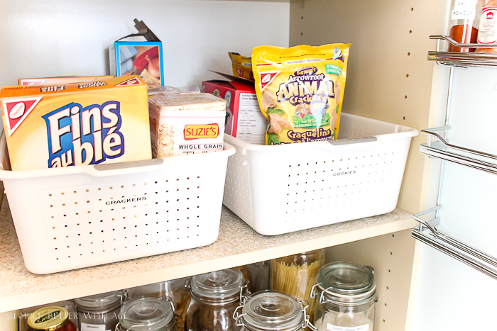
| the cracker box located at (59, 80) range from camera | 110 cm. |
| camera range to the red box located at (240, 110) | 114 cm. |
| range to the white plastic basket located at (318, 177) | 103 cm. |
| camera-nearest of the glass storage jar located at (297, 275) and the plastic wrapped bread located at (186, 123) | The plastic wrapped bread. |
| the animal crackers bag located at (300, 91) z distance from camera | 111 cm. |
| the spot at (246, 129) depth value | 115 cm. |
| camera-to-spot at (485, 38) distance | 93 cm. |
